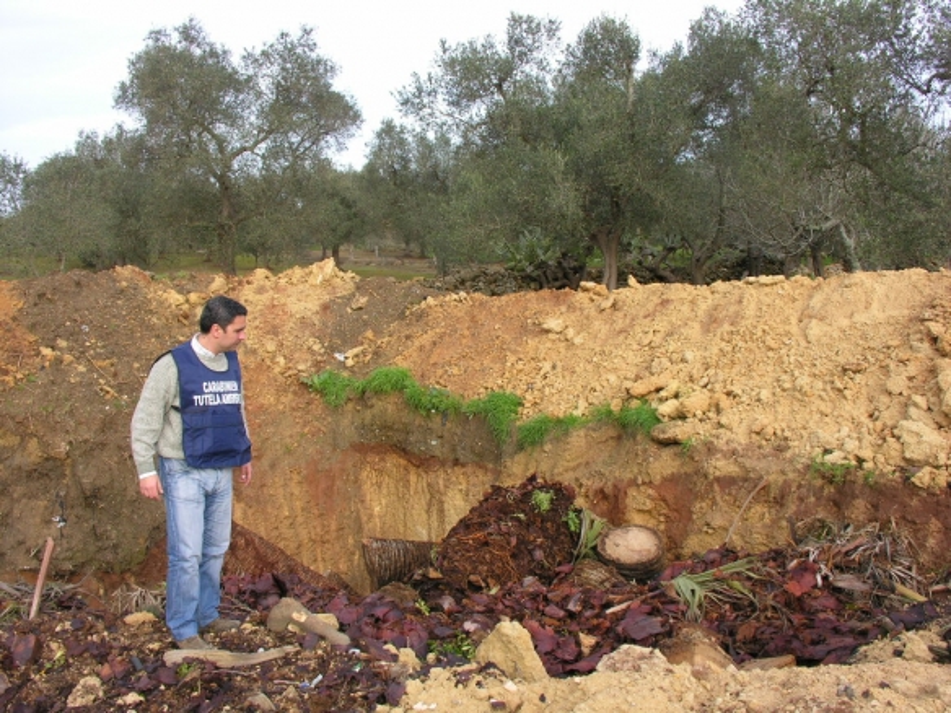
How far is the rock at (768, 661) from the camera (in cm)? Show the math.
Edges: (740, 667), (795, 659)
Physical size ≈ 31.8 cm
Size in pixels = √((795 − 740)² + (667 − 659)²) = 56 px
Focal length ≈ 750 px
Depth = focal length × physical size / size in pixels = 750 × 31.8 / 56 = 425.9 cm
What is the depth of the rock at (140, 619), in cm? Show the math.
Edges: (123, 621), (155, 615)
Physical size ≈ 19.1 cm
Size in pixels = √((155 − 123)² + (621 − 615)²) = 33 px
Depth = focal length × physical size / size in pixels = 750 × 19.1 / 33 = 434.1 cm
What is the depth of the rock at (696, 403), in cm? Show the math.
Edges: (680, 402), (711, 402)
Physical size ≈ 28.6 cm
Size in pixels = 711 − 680 = 31 px
Depth = focal length × physical size / size in pixels = 750 × 28.6 / 31 = 691.9 cm
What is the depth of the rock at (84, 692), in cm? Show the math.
Edges: (68, 695), (103, 695)
Physical size ≈ 16.7 cm
Size in pixels = 103 − 68 = 35 px
Depth = focal length × physical size / size in pixels = 750 × 16.7 / 35 = 357.9 cm
